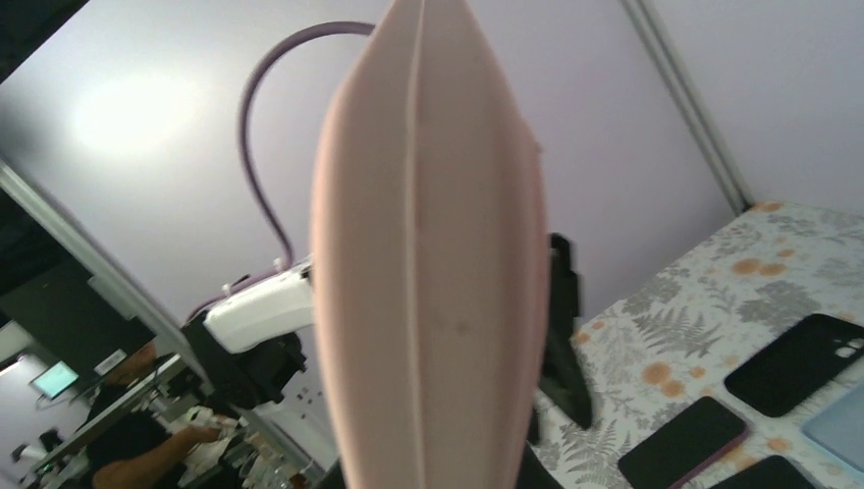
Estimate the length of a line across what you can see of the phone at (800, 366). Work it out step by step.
Actual size ≈ 7.3 cm
Endpoints: (779, 337), (817, 388)
Apparent size = √((817 - 779)² + (388 - 337)²) = 64 px
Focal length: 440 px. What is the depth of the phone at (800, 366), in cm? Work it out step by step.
Depth = focal length × actual size / apparent size = 440 × 7.3 / 64 = 50.2 cm
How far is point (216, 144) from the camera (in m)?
0.75
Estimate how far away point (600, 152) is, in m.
0.81
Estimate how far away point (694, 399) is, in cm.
8.1
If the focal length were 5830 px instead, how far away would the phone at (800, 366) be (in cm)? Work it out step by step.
Depth = focal length × actual size / apparent size = 5830 × 7.3 / 64 = 665.0 cm
